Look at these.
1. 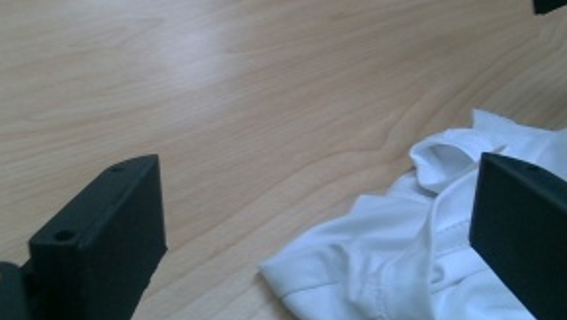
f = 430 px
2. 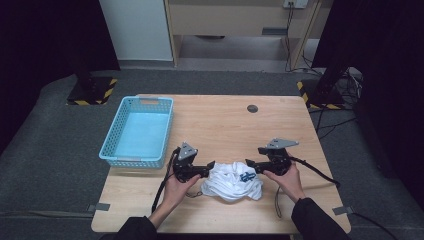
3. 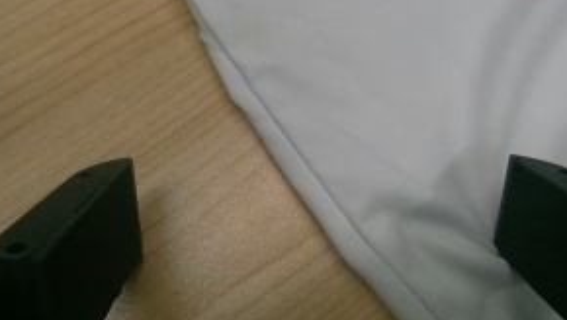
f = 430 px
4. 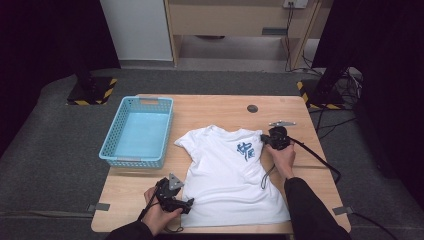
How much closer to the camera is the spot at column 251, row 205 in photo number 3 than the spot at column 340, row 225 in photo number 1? 6.5 centimeters
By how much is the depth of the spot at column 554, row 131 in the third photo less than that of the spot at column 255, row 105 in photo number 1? 11.5 centimeters
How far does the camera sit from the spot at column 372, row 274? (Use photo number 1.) 13.8 centimeters
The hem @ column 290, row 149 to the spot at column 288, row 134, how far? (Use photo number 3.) 0.5 centimeters
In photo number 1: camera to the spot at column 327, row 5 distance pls 32.2 centimeters
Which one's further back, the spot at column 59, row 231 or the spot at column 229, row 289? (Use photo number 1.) The spot at column 229, row 289
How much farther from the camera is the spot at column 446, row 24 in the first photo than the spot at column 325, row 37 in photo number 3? 20.9 centimeters
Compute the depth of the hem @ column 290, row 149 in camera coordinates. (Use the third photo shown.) 11.3 centimeters
